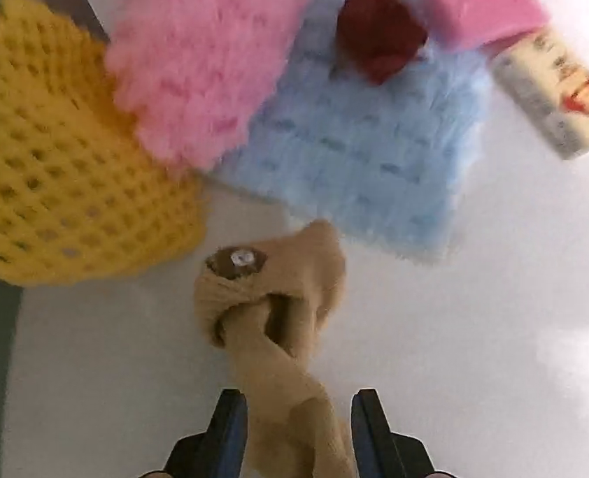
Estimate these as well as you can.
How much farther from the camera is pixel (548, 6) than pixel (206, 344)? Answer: 4.2 cm
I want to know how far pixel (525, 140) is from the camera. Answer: 22.0 cm
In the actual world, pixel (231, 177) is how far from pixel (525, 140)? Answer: 16.6 cm
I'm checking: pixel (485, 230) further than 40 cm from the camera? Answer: no
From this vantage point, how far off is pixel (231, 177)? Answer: 20.5 cm
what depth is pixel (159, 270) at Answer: 20.1 cm
